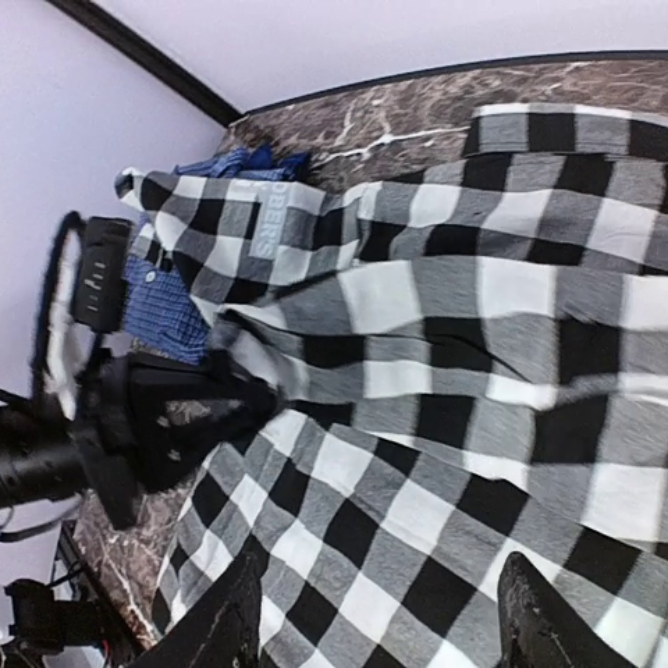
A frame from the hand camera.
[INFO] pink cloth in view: no
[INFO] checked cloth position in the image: (503,362)
